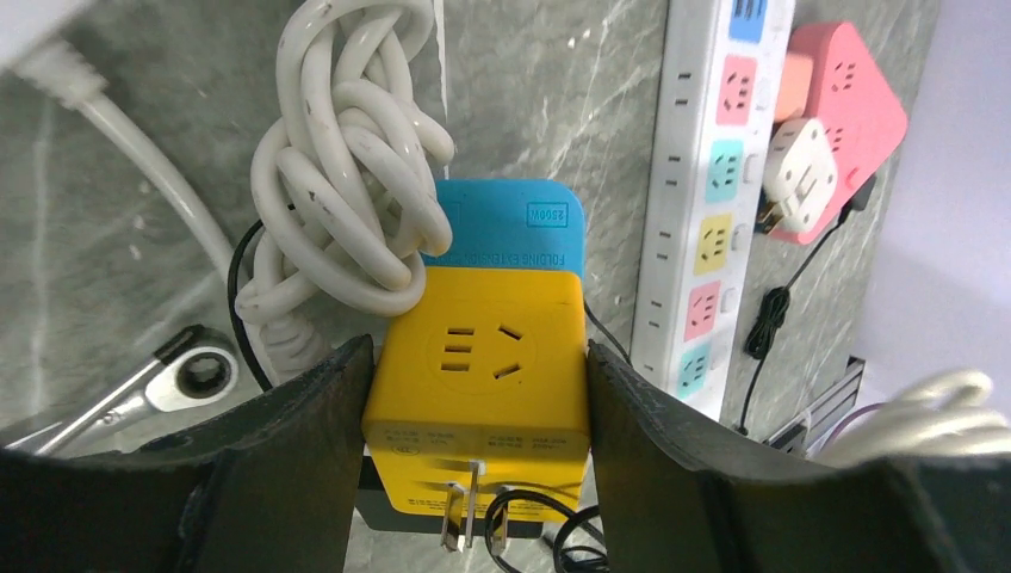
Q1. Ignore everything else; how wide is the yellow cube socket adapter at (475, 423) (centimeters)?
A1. 5.5 centimeters.

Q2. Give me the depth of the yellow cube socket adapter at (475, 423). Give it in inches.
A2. 5.0 inches.

